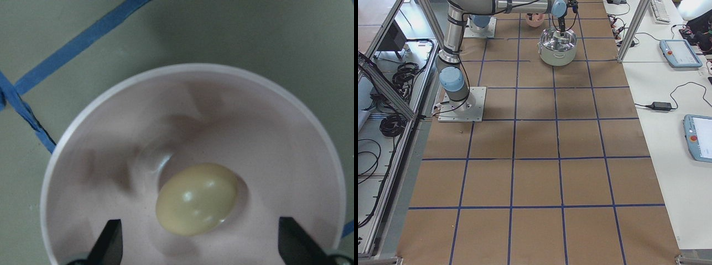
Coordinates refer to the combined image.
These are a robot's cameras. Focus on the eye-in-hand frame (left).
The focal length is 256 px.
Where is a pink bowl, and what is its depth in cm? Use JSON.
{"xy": [110, 138], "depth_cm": 15.0}
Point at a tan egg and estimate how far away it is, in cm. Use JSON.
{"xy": [197, 198], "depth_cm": 16.1}
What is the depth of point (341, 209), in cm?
12.8
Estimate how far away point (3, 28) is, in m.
0.17
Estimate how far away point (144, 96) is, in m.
0.14
